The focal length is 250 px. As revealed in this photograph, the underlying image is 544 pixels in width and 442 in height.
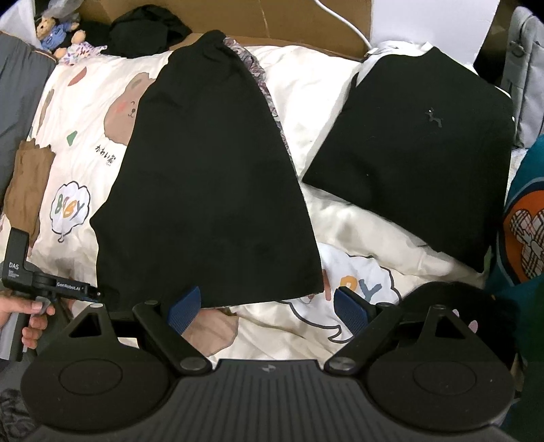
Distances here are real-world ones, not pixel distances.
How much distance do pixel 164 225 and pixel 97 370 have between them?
0.33m

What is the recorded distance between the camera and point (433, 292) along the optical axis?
0.841ft

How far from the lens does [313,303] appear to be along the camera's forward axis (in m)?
0.30

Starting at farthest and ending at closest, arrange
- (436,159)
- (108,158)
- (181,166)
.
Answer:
(108,158) → (181,166) → (436,159)

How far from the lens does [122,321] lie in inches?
3.06

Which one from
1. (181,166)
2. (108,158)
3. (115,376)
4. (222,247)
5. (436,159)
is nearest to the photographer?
(115,376)

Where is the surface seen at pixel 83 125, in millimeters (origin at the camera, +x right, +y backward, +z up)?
(-502, -498, 284)

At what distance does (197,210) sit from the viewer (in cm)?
35.0

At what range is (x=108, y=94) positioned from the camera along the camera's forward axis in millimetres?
506

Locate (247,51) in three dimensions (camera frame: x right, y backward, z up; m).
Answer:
(-0.044, -0.398, 0.347)

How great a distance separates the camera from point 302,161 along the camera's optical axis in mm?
345

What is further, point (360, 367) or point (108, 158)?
point (108, 158)

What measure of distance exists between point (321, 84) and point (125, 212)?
392 mm

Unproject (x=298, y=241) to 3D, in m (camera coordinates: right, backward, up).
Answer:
(0.034, -0.307, -0.012)

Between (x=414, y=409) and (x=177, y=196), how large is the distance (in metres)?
0.38

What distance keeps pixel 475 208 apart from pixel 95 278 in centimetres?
59.0

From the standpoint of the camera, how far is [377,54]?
0.32 m

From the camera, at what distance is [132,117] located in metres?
0.45

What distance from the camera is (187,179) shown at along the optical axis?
366 mm

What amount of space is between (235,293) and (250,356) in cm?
8.5

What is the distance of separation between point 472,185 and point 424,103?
12.5cm

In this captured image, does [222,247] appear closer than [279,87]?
Yes

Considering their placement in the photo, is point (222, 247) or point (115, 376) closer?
point (115, 376)
